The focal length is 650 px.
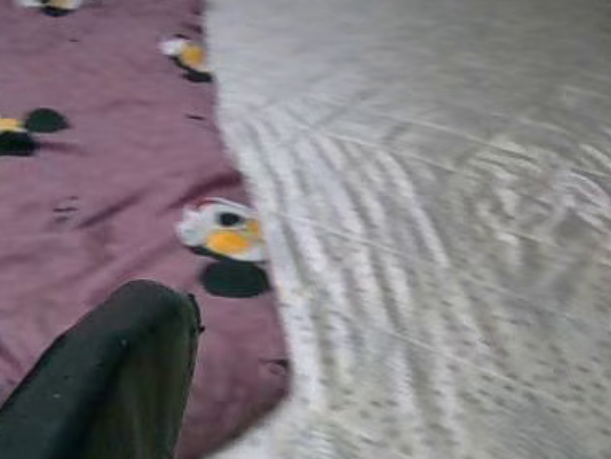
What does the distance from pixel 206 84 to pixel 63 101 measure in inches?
7.15

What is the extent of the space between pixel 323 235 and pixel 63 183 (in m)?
0.249

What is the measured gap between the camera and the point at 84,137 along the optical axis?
2.392 ft

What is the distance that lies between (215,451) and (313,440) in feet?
0.200

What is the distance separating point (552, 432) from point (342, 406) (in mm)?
141

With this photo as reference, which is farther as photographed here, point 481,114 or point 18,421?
point 481,114

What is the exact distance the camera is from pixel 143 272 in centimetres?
51.7

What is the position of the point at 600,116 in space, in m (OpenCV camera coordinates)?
(0.409, -0.157, 0.884)

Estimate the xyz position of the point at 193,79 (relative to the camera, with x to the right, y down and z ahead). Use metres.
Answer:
(-0.146, -0.198, 0.897)

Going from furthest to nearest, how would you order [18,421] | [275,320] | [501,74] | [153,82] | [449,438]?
1. [501,74]
2. [153,82]
3. [275,320]
4. [449,438]
5. [18,421]

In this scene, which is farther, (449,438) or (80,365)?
(449,438)

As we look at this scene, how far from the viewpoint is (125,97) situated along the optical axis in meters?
0.824

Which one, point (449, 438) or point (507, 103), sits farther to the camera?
point (507, 103)

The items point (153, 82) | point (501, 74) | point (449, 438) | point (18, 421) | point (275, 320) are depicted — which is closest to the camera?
point (18, 421)

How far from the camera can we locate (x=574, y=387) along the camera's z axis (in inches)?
17.64

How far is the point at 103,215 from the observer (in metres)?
0.585

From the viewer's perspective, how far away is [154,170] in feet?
2.144

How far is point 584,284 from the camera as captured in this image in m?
0.554

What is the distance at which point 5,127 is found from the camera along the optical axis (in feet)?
2.420

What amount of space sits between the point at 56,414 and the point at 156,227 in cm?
52.0

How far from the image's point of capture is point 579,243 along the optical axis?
24.03 inches

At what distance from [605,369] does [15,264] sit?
45.6 cm

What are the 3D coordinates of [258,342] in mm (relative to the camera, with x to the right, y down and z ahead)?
(-32, 79, 460)
